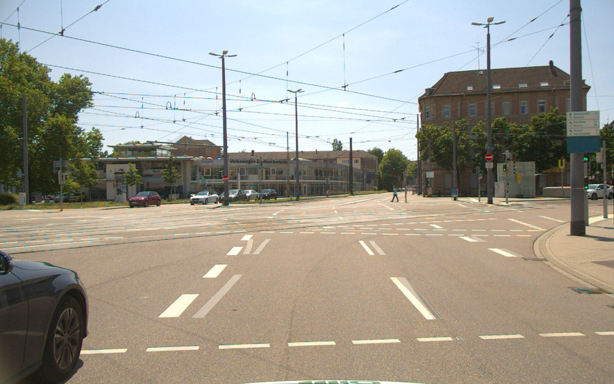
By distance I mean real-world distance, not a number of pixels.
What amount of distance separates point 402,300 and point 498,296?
5.06ft

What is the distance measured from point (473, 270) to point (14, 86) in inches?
2417

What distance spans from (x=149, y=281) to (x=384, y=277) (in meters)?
4.09

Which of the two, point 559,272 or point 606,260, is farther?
point 606,260

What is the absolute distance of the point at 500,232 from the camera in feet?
55.4

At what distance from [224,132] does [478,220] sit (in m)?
31.5

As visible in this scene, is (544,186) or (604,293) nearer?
(604,293)

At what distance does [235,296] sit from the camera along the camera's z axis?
7608 millimetres

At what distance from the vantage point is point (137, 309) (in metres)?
6.83

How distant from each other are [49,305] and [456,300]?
5.30 metres

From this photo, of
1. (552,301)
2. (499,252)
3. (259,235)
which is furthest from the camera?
(259,235)

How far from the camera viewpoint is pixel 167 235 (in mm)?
16375

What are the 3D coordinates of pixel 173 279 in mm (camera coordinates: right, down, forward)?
(-2413, 1499, 9000)

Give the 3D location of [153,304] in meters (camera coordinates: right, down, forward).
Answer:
(-2.17, 1.51, 7.09)

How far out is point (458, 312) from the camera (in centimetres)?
657

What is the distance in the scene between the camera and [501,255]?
12.1 metres

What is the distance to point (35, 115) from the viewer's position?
209ft

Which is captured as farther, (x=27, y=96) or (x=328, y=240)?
(x=27, y=96)

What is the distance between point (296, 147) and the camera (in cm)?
7084

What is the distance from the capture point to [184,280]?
8.95 m

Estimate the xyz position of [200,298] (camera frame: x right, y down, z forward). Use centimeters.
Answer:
(-160, 150, 746)

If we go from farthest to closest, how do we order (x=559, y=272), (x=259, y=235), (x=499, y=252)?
(x=259, y=235) > (x=499, y=252) > (x=559, y=272)

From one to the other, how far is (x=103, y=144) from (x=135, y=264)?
67.1 metres
